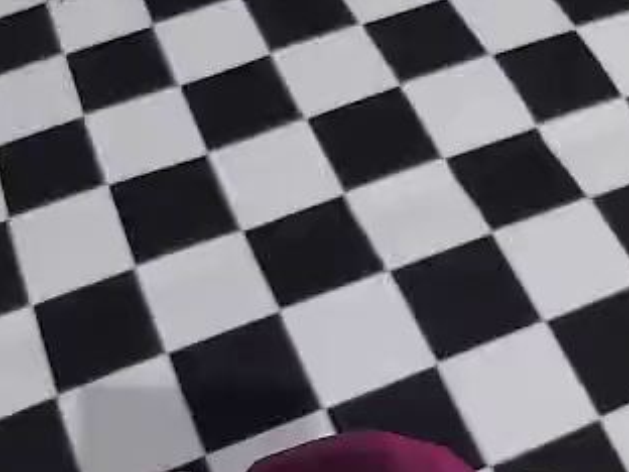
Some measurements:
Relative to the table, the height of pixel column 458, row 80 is 0 cm.
